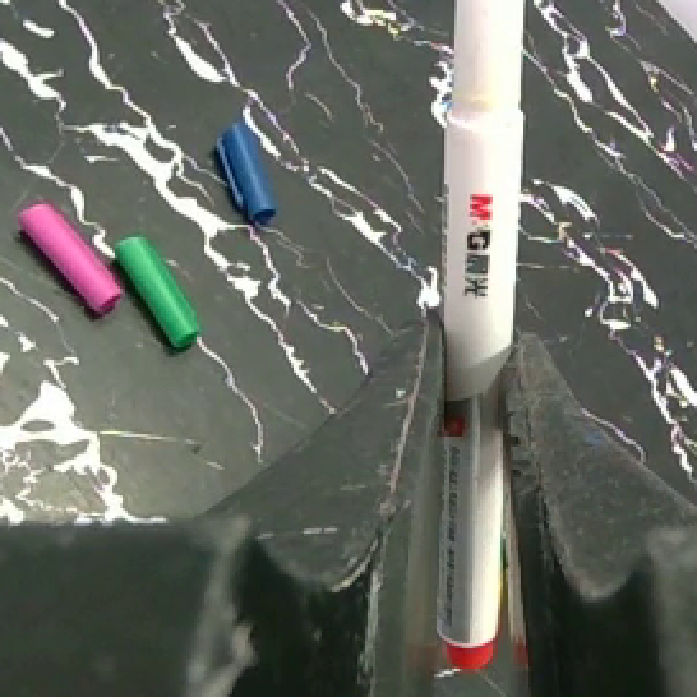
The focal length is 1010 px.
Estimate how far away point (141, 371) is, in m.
0.337
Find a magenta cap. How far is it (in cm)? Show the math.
Pixel: (47, 225)
Edge pixels: (30, 208), (114, 305)
Apparent span = sqrt((114 - 30)^2 + (305 - 208)^2) = 128 px
Physical span ≈ 4.4 cm
Distance = focal length * physical span / apparent span = 1010 * 4.4 / 128 = 34.7 cm
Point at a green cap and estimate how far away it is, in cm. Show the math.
Pixel: (141, 264)
Edge pixels: (125, 238), (193, 343)
Apparent span = sqrt((193 - 125)^2 + (343 - 238)^2) = 125 px
Physical span ≈ 4.4 cm
Distance = focal length * physical span / apparent span = 1010 * 4.4 / 125 = 35.6 cm
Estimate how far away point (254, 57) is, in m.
0.445
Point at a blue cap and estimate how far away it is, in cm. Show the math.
Pixel: (238, 149)
Edge pixels: (231, 130), (263, 226)
Apparent span = sqrt((263 - 231)^2 + (226 - 130)^2) = 101 px
Physical span ≈ 4.2 cm
Distance = focal length * physical span / apparent span = 1010 * 4.2 / 101 = 42.0 cm
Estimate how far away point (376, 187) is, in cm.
44.2
